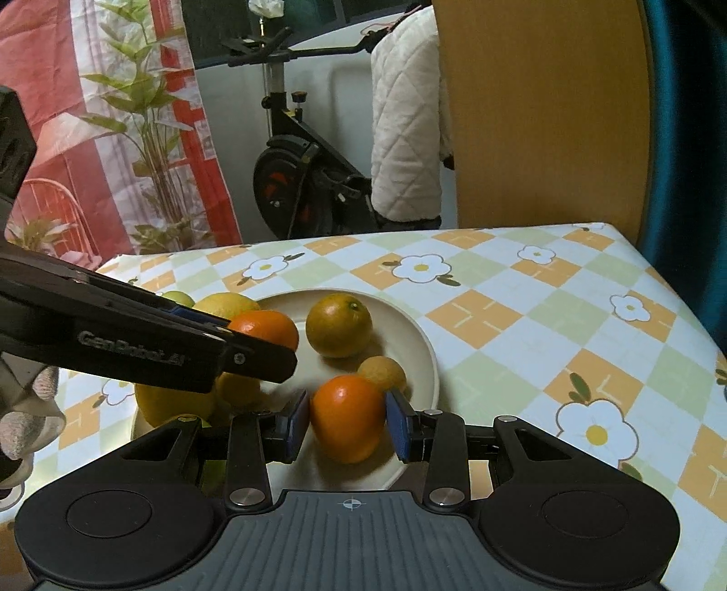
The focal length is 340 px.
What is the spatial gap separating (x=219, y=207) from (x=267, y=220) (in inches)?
14.51

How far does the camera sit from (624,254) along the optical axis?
0.276 m

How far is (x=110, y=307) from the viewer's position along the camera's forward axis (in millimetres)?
77

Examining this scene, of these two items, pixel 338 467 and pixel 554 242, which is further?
pixel 554 242

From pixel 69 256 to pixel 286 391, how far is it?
0.967 meters

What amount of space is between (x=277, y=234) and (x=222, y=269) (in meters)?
1.082

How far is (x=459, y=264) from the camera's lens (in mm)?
310

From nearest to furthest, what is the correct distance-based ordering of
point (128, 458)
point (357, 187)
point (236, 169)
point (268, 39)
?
1. point (128, 458)
2. point (357, 187)
3. point (268, 39)
4. point (236, 169)

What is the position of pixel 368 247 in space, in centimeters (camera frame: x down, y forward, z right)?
(-7.9, 37.6, 2.1)

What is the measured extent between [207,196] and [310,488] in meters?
1.105

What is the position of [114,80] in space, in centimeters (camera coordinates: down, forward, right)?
(-70.3, 62.8, -69.4)

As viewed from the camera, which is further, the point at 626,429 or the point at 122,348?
the point at 626,429

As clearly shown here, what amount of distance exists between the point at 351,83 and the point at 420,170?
77.7cm

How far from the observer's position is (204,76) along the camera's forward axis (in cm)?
108.9

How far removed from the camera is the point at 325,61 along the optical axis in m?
1.084

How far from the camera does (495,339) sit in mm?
221

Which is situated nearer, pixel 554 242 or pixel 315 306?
pixel 315 306

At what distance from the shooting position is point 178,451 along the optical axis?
0.069 m

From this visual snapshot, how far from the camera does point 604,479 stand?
0.163ft

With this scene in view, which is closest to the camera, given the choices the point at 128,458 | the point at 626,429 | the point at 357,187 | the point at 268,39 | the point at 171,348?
the point at 128,458

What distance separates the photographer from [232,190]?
1.390 metres

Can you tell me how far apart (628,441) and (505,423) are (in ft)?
0.419

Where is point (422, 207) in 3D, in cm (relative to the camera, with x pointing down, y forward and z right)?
(-24.3, 70.5, 16.1)
